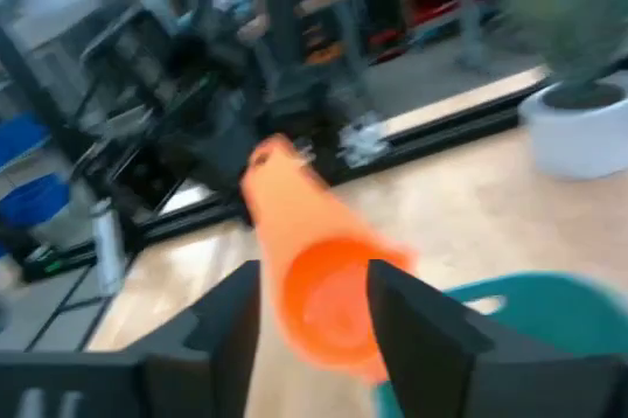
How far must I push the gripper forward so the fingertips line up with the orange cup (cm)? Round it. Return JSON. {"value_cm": 5}
